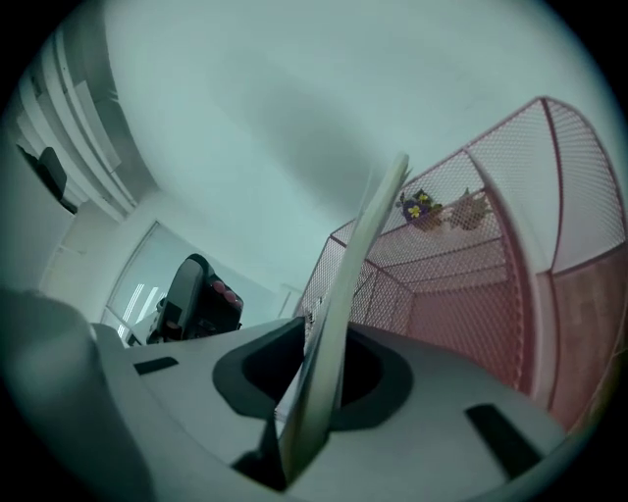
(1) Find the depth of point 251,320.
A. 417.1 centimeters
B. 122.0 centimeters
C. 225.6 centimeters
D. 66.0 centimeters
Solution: B
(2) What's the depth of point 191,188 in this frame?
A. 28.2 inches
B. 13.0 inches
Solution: A
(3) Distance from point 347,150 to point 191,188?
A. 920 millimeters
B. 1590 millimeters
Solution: A
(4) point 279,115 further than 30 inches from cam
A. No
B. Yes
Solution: A
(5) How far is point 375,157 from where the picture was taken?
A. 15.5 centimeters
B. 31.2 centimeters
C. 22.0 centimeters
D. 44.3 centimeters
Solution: B
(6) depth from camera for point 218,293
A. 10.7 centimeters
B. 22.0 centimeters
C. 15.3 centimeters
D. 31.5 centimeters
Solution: C
